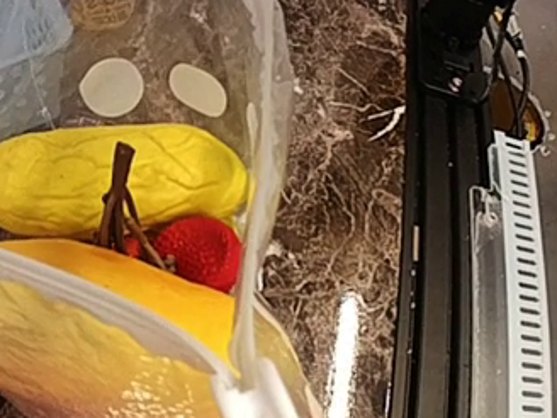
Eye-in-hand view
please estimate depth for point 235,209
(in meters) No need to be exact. 0.26
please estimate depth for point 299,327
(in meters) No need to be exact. 0.37
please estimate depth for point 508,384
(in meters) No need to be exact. 0.38
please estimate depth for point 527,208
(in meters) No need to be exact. 0.46
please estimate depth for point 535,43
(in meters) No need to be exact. 0.60
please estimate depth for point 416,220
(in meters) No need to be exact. 0.44
